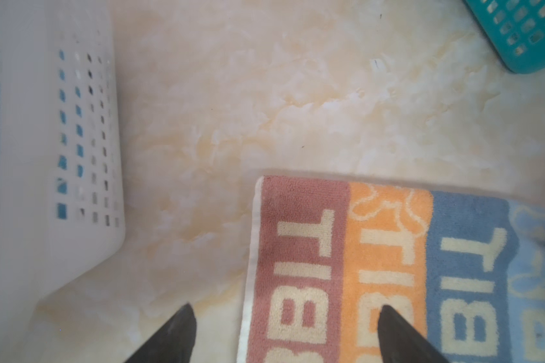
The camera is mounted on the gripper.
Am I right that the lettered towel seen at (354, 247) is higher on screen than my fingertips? yes
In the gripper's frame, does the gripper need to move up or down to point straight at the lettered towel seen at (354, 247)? down
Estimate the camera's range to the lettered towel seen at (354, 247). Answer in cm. 16.7 cm
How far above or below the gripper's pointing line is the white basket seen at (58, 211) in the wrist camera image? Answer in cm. up by 4.1 cm
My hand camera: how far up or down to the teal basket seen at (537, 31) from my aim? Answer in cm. up by 11.6 cm
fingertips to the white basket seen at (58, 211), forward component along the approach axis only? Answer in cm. 1.8 cm
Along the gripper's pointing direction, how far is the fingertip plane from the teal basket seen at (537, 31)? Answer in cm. 13.6 cm
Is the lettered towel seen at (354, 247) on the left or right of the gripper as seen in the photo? right
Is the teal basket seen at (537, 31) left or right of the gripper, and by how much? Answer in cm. right by 19.4 cm
